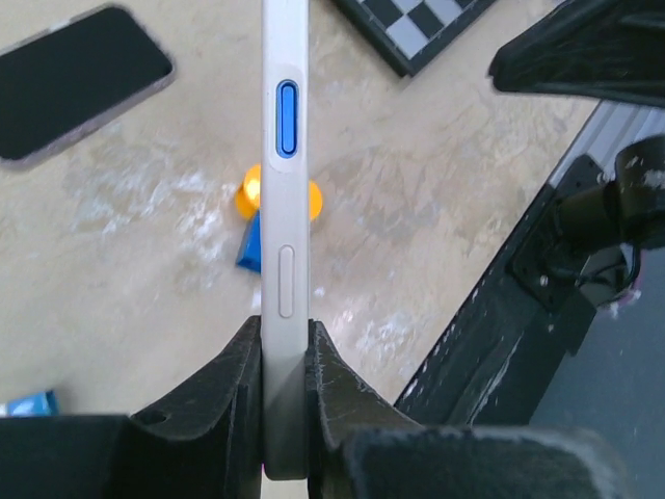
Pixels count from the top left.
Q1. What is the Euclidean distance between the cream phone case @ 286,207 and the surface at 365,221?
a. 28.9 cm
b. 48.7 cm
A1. a

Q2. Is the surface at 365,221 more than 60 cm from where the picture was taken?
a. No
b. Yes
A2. a

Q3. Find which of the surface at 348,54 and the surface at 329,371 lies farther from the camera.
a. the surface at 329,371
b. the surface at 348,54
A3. b

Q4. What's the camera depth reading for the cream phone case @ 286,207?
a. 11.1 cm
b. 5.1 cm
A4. a

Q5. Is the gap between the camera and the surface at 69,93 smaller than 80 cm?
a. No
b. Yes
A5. b

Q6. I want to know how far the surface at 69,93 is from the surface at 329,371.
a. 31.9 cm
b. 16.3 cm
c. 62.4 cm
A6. a

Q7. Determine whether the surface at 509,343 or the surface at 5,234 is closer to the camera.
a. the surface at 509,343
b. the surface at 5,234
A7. b

